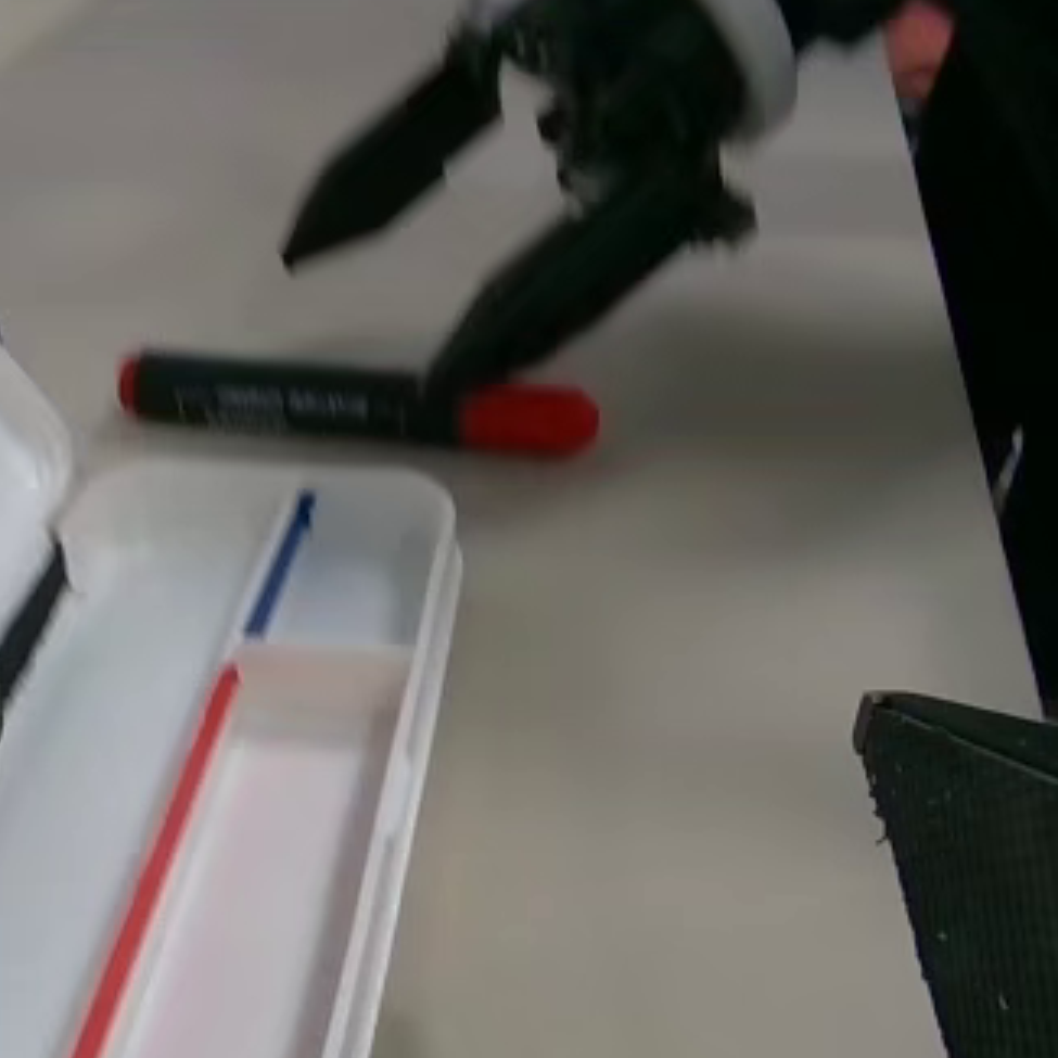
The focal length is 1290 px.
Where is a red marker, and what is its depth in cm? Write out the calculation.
Location: (164, 385)
Edges: (118, 384), (595, 424)
Apparent size = √((595 − 118)² + (424 − 384)²) = 479 px
Physical size ≈ 12.3 cm
Distance = focal length × physical size ÷ apparent size = 1290 × 12.3 ÷ 479 = 33.1 cm
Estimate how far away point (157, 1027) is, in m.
0.197
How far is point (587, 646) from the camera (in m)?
0.263
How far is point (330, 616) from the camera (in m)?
0.271
